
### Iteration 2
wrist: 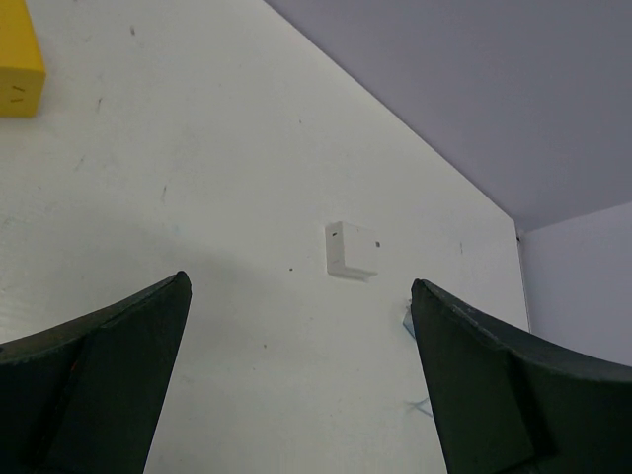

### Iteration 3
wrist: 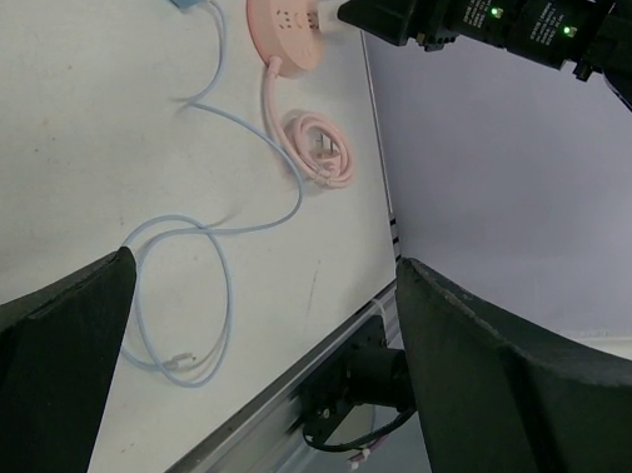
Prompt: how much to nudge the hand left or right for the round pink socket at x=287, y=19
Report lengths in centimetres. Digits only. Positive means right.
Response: +0.5


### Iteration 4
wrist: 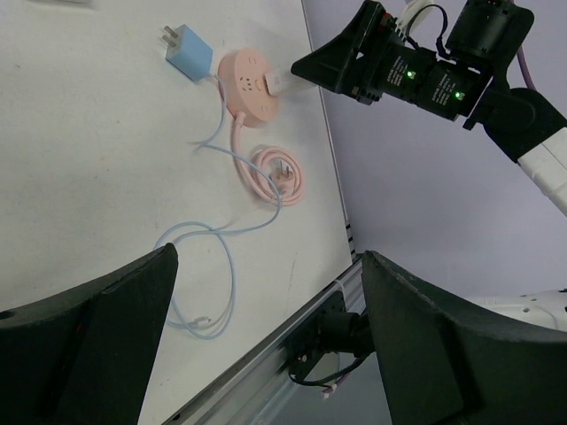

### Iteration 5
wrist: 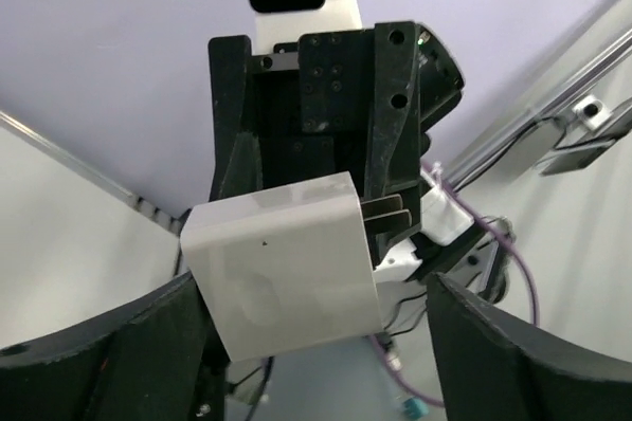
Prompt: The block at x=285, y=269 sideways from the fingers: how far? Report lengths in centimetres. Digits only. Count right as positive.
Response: -1.0


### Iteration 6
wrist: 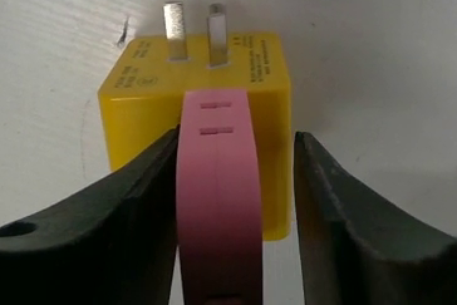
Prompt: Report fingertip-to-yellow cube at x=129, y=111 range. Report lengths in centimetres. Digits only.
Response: 3.4

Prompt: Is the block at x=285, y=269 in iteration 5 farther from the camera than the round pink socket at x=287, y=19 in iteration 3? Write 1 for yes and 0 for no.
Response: 0

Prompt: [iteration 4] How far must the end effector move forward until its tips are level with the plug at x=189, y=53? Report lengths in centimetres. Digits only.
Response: 29.0

